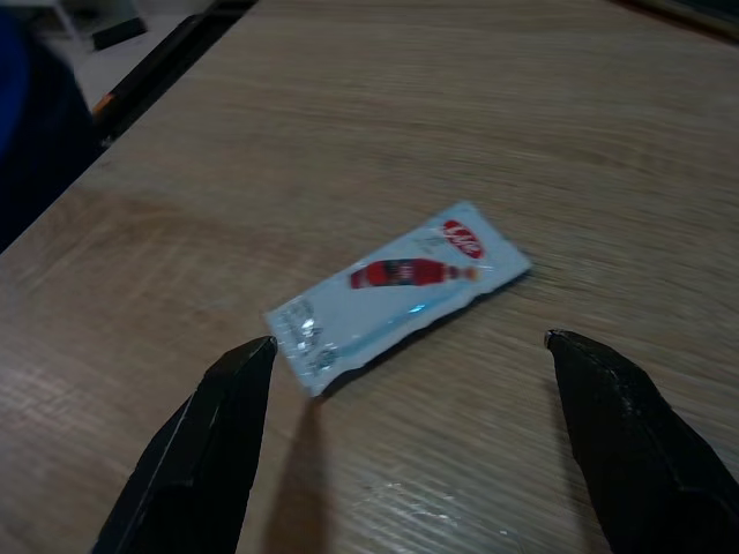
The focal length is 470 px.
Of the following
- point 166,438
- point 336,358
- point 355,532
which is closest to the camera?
point 166,438

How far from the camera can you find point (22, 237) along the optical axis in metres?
0.20

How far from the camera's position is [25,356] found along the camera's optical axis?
15.9cm

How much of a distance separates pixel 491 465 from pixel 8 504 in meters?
0.13

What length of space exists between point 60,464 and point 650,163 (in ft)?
0.72

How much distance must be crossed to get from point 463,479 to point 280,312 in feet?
0.24

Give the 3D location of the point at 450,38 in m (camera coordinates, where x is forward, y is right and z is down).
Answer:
(0.244, 0.042, -0.126)

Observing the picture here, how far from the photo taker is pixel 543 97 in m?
0.20

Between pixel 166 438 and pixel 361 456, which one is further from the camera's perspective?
pixel 361 456

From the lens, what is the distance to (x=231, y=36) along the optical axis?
283 millimetres

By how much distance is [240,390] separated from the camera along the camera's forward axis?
8.3 cm

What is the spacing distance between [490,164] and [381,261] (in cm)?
6.5

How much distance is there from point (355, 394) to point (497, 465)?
42 millimetres

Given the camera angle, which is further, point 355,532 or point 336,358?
point 336,358

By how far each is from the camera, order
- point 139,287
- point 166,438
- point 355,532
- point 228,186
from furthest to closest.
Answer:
point 228,186 → point 139,287 → point 355,532 → point 166,438

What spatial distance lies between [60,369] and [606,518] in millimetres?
162

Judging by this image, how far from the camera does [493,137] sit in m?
0.19

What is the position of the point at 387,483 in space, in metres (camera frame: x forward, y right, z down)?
(0.119, 0.004, 0.052)

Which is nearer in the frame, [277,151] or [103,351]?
[103,351]

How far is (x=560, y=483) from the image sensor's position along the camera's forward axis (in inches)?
4.48

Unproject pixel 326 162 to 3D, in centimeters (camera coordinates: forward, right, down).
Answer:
(19.8, -1.9, -4.9)

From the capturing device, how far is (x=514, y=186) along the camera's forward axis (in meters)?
0.17

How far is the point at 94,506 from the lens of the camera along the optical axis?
0.13 metres
